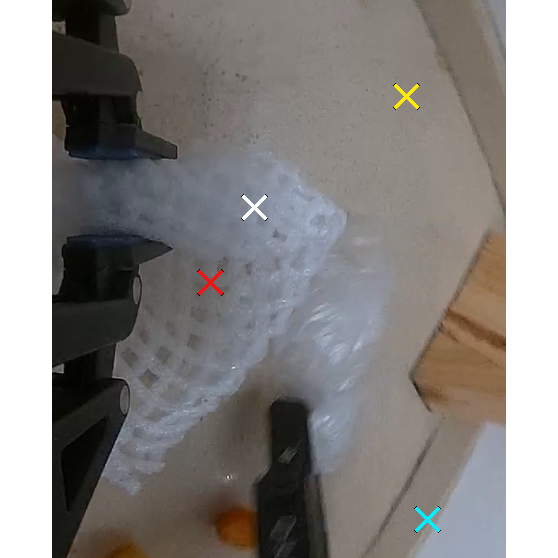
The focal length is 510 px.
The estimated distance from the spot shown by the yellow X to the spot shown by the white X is 21 cm.
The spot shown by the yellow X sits 29 cm from the camera.
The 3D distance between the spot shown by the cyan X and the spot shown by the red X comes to 39 cm.
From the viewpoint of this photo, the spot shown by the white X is 13 cm away.
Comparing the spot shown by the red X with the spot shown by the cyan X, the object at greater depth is the spot shown by the cyan X.
